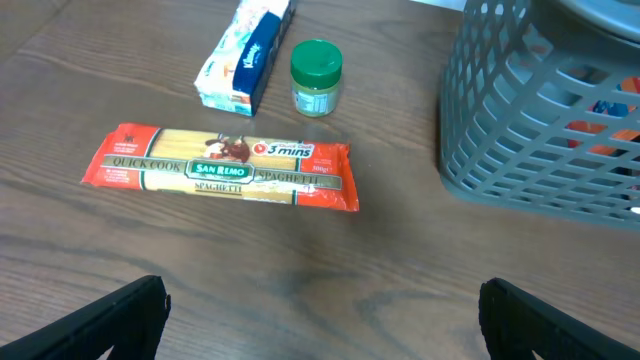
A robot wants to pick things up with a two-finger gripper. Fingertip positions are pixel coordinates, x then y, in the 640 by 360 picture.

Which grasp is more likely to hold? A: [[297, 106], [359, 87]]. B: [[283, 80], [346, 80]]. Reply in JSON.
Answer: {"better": "B", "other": "slips"}

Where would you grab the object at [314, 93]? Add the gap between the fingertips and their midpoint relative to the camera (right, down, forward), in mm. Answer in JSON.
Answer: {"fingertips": [[283, 71], [347, 76]], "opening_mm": 84, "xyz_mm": [-10, -140, 429]}

